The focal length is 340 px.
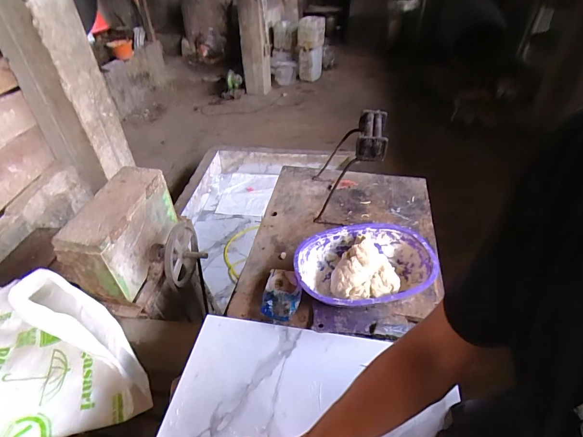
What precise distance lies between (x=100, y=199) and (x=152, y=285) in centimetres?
29.3

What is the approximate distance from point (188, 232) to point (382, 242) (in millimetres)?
625

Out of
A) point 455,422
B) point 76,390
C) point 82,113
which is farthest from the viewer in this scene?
point 82,113

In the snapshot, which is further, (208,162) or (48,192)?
(208,162)

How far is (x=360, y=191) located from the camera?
105.0cm

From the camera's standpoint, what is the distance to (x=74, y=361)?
889 millimetres

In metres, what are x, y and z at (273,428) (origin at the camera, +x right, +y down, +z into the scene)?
(-0.030, 0.348, 0.556)

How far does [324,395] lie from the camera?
0.596 meters

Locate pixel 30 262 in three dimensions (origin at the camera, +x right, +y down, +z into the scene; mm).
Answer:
(-1075, 181, 1383)

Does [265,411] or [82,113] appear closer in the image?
[265,411]

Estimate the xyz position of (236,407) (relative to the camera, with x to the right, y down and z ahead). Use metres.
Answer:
(-0.096, 0.329, 0.583)

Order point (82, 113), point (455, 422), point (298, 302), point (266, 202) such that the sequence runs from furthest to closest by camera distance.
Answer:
point (266, 202)
point (82, 113)
point (298, 302)
point (455, 422)

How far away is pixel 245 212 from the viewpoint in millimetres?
2339

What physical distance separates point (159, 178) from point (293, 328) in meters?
0.651

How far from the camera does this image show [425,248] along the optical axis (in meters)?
0.760

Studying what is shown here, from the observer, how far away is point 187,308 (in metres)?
1.259

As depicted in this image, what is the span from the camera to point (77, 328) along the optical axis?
0.821 m

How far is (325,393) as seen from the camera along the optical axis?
597 millimetres

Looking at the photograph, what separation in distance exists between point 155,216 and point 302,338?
654 millimetres

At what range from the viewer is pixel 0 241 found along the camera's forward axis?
4.367 feet

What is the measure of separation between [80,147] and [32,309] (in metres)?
1.129

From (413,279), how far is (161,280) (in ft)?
2.446

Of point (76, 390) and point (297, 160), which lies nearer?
point (76, 390)
